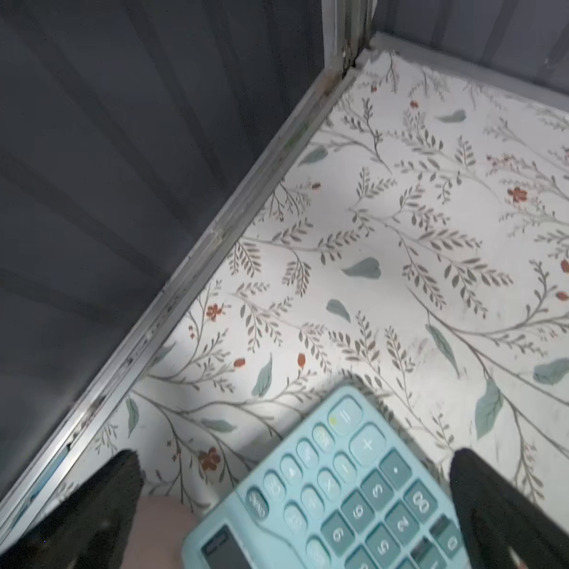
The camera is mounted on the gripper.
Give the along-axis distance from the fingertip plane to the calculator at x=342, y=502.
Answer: 0.060 m from the fingertips.
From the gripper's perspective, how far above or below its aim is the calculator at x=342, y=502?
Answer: Offset is 0.119 m down.
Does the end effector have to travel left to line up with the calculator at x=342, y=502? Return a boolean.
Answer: false
